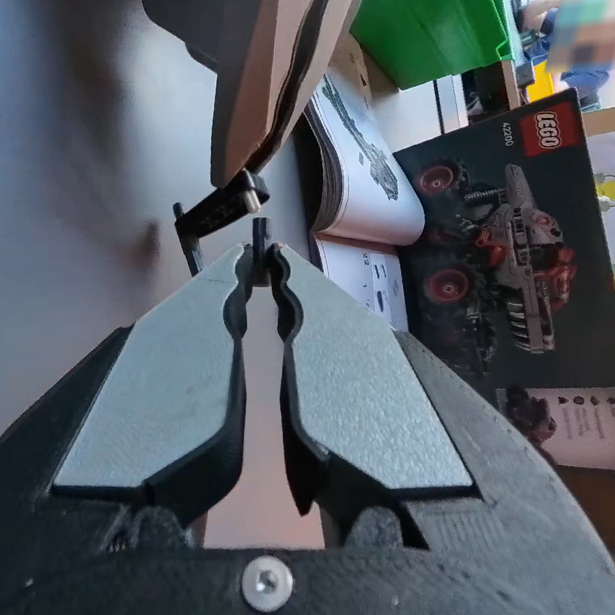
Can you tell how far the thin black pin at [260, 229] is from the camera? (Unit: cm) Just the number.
14.5
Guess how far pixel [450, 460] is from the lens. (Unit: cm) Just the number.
7.3
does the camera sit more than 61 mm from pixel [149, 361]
Yes.
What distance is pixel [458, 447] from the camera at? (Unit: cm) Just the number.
7.5
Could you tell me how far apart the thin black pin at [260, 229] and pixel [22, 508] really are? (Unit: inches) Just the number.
4.2
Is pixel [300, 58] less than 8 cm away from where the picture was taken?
No.
